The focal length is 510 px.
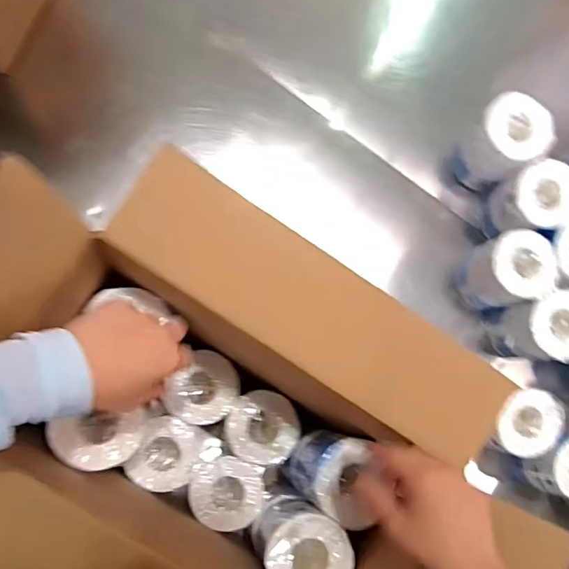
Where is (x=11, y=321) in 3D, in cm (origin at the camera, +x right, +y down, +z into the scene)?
(-21.6, 3.4, 39.6)

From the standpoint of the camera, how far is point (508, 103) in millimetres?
778

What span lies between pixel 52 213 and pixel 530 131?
2.131 ft

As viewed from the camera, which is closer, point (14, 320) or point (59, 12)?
point (14, 320)

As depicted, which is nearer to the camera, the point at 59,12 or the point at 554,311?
the point at 554,311

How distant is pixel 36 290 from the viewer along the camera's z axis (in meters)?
0.408

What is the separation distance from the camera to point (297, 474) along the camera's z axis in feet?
2.048

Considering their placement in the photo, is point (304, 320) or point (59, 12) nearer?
point (304, 320)

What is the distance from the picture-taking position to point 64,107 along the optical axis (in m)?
0.833

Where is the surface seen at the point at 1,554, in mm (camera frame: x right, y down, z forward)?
(-234, 226, 381)

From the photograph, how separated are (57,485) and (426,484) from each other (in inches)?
13.33

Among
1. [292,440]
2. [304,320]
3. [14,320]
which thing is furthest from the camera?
[292,440]

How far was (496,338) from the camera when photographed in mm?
814

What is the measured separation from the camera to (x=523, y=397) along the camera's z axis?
2.323 feet

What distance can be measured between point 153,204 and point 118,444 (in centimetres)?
24.0

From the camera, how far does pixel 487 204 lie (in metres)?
0.847

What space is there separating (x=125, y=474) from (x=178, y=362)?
0.939 feet

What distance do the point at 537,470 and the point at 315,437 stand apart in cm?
36.8

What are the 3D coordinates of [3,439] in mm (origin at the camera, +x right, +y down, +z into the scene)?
(-174, 98, 297)

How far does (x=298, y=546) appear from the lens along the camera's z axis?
20.02 inches

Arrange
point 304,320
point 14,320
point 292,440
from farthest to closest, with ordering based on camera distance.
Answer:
point 292,440, point 304,320, point 14,320

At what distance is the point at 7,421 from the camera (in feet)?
0.978

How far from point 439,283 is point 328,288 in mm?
494
